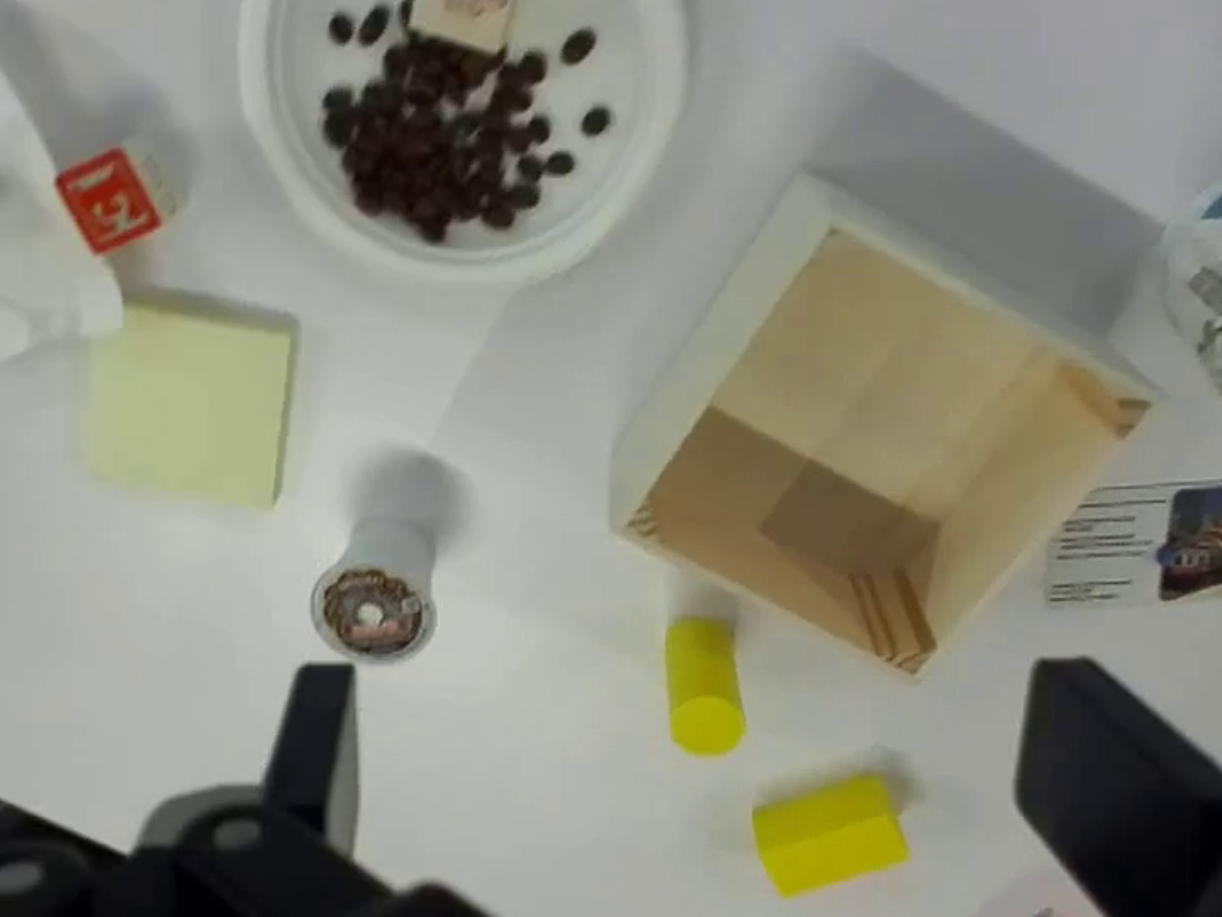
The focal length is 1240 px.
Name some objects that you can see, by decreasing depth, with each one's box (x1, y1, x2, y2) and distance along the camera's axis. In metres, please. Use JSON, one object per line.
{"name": "yellow block", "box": [754, 774, 908, 897], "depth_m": 0.535}
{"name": "yellow sticky note pad", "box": [80, 302, 294, 508], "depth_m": 0.510}
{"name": "white paper cup", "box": [311, 520, 436, 662], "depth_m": 0.497}
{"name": "wooden box", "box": [611, 175, 1154, 674], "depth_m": 0.483}
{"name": "yellow cylinder", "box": [665, 618, 745, 756], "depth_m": 0.480}

